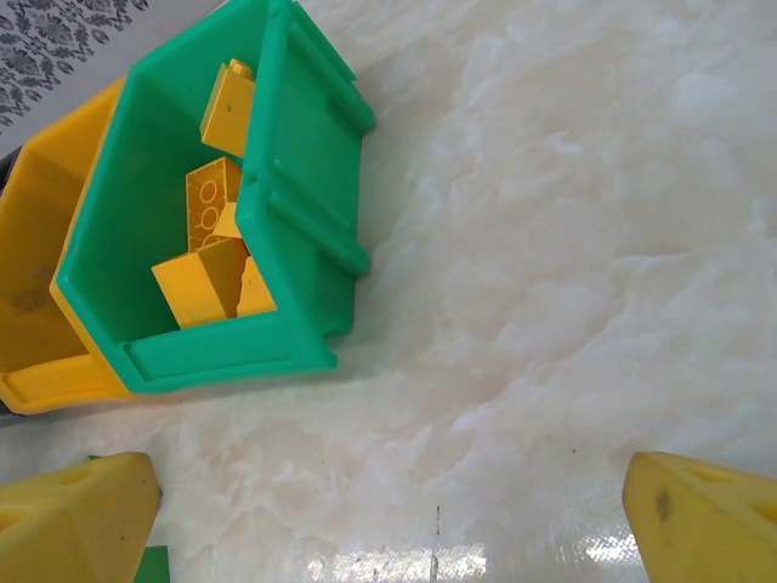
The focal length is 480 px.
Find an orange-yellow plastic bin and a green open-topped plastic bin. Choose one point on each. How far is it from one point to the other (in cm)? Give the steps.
Orange-yellow plastic bin: at (52, 364), depth ≈ 26.0 cm
Green open-topped plastic bin: at (311, 115), depth ≈ 21.1 cm
Gap across the image ≈ 19.1 cm
Depth gap = 26.0 − 21.1 = 4.9 cm
Distance = √(gap across the image² + depth gap²) = √(19.1² + 4.9²) = 19.7 cm
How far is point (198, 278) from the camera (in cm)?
21.9
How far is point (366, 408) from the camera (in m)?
0.20
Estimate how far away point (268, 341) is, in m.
0.19
